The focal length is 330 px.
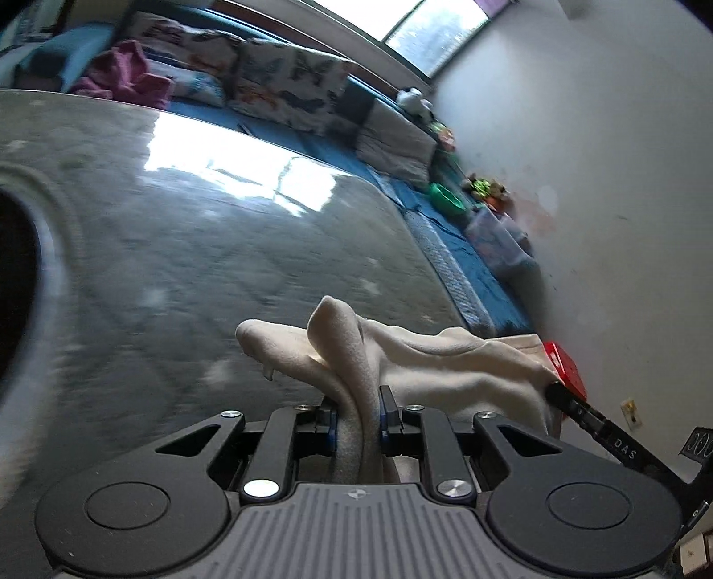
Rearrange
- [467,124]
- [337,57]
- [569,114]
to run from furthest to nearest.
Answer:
1. [467,124]
2. [569,114]
3. [337,57]

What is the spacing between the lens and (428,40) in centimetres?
214.6

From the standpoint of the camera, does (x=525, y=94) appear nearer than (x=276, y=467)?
No

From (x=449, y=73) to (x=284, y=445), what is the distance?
10.978 ft

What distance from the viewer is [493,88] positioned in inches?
81.91

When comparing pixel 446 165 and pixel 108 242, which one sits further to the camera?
pixel 446 165

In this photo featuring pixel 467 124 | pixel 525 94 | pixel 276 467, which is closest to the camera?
pixel 276 467

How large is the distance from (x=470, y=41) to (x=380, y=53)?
98.5cm

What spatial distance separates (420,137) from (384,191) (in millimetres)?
677

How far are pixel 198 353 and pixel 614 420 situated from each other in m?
2.124

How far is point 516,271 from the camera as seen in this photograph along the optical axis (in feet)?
6.175

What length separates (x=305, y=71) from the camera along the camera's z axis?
134.1cm

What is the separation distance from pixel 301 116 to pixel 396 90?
41.79 inches

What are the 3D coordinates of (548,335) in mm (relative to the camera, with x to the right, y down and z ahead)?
(1181, 138, 1823)

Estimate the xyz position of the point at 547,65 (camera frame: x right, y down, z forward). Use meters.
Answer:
(1.452, -1.917, 1.685)

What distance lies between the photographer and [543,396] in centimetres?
25.5

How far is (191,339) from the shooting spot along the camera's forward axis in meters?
0.203

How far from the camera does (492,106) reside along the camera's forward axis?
210.5cm

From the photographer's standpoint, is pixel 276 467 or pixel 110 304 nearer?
pixel 276 467

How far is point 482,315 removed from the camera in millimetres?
1447

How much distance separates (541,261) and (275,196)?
6.515 feet

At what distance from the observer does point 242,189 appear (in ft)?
1.119

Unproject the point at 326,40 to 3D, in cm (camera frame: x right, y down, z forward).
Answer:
(-24.3, -203.7, 182.1)
